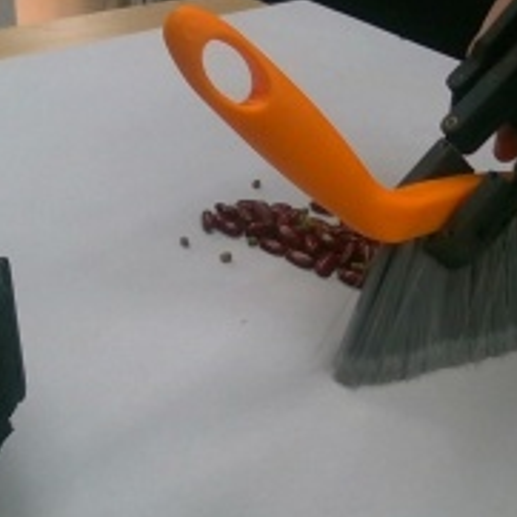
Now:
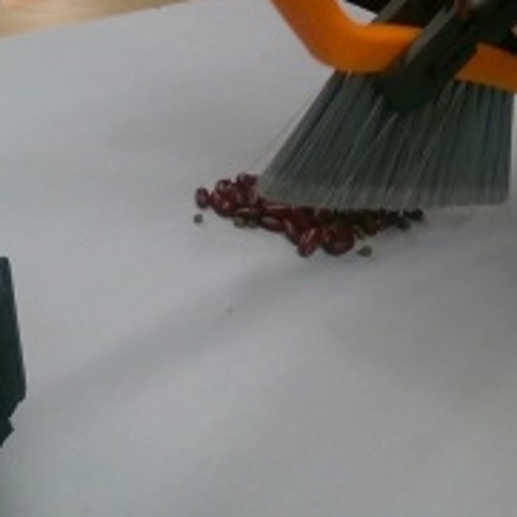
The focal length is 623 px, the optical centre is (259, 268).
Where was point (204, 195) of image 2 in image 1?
[209, 217]
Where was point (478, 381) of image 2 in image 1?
[487, 398]
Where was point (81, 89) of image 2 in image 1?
[98, 107]
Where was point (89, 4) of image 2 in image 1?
[106, 22]
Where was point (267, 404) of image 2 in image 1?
[277, 418]
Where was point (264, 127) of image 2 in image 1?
hidden
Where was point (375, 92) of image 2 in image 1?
moved
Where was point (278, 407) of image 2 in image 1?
[288, 421]
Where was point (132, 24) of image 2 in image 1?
[148, 42]
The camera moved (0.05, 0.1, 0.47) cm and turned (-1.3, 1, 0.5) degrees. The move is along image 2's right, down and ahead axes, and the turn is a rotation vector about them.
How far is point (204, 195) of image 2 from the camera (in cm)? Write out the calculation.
In image 1: (209, 217)
Lens distortion: small
Corrected for the turn = (209, 217) rotated by (1.3, -1, -0.5) degrees = (197, 203)
Parallax in y = 203 − 195 = 8 px, too small to triangulate
Depth by eye ≈ 31.6 cm
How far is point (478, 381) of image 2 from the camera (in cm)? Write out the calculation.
In image 1: (487, 398)
Lens distortion: small
Corrected for the turn = (487, 398) rotated by (1.3, -1, -0.5) degrees = (475, 381)
Parallax in x = 475 − 478 = -3 px, too small to triangulate
Depth by eye ≈ 25.2 cm
